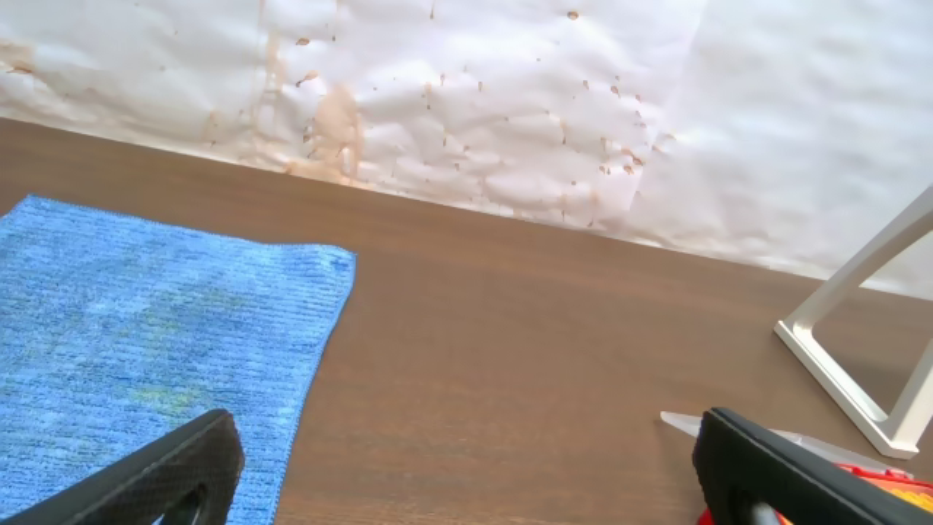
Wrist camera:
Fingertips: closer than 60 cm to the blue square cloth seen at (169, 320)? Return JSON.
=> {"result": true}
